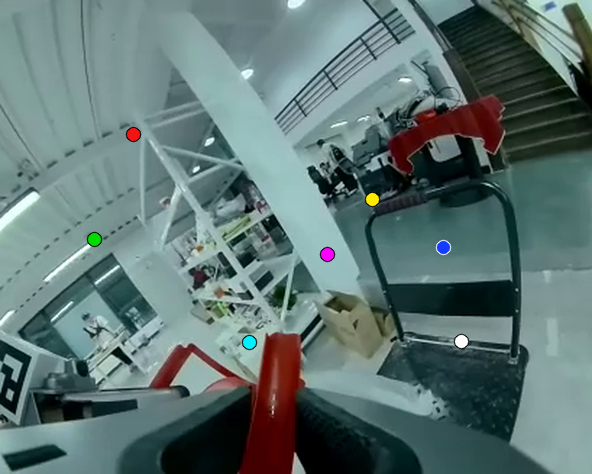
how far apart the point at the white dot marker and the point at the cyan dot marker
Approximately 1.16 m.

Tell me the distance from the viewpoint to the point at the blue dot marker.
1.38 m.

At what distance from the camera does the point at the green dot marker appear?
Approximately 3.99 m.

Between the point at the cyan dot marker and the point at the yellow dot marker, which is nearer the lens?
Should be the point at the cyan dot marker.

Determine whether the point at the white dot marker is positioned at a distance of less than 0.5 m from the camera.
No.

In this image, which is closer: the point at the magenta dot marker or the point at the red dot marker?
It looks like the point at the magenta dot marker is nearer.

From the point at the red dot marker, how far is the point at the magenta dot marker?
Around 2.69 m.

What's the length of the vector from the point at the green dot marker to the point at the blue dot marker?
The distance is about 6.26 m.

